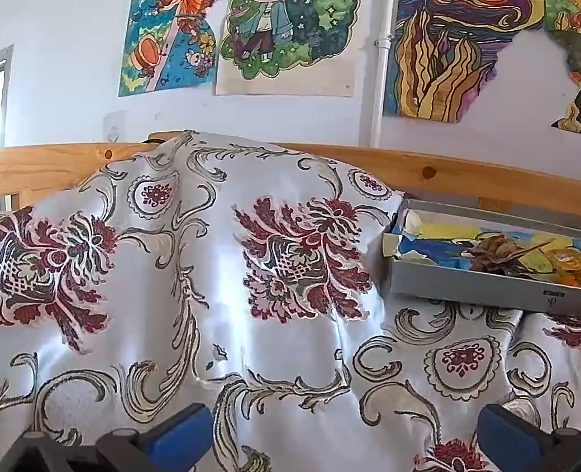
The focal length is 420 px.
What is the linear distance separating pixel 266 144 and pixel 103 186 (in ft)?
0.722

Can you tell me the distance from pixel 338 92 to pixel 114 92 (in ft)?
1.628

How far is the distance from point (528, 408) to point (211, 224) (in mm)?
310

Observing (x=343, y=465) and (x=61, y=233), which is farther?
(x=61, y=233)

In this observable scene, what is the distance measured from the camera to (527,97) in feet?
1.942

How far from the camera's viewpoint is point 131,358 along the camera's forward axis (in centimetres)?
27.7

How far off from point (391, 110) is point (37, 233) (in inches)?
21.97

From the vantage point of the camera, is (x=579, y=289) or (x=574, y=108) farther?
(x=574, y=108)

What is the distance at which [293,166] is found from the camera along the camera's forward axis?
503 millimetres

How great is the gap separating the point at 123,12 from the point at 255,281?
0.797 m

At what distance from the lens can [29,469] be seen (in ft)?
0.228

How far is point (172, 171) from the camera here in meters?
0.473

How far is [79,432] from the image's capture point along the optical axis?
203 millimetres

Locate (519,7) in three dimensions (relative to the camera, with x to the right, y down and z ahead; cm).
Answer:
(37.4, -42.4, 56.7)

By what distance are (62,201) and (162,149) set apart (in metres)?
0.191

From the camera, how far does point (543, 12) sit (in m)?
0.551

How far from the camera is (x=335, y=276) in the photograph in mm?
398

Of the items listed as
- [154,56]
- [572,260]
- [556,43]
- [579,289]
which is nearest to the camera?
[579,289]

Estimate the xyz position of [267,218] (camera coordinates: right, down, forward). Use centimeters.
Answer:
(-2.4, -1.9, 43.4)

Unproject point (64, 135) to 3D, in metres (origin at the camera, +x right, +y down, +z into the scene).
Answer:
(-0.555, -0.264, 0.889)

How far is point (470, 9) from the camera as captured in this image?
0.596 metres

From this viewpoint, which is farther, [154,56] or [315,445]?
[154,56]

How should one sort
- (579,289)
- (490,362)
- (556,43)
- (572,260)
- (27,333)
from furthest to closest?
1. (556,43)
2. (572,260)
3. (579,289)
4. (490,362)
5. (27,333)
